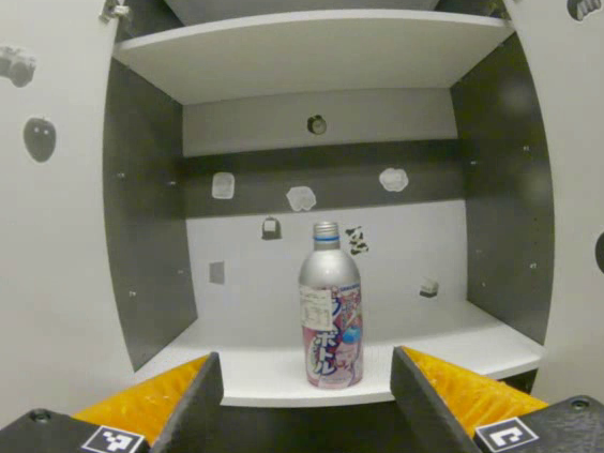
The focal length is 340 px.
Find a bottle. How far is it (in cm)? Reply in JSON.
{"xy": [330, 277], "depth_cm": 31.1}
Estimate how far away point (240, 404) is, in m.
0.289
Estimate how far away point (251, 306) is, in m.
0.553
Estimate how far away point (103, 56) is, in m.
0.284
